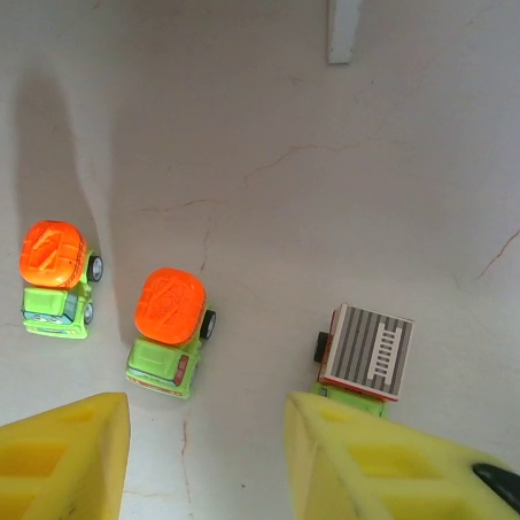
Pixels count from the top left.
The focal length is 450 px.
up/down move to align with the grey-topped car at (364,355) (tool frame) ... 3.1 cm down
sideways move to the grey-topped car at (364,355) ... 5.6 cm to the right
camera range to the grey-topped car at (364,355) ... 15.8 cm
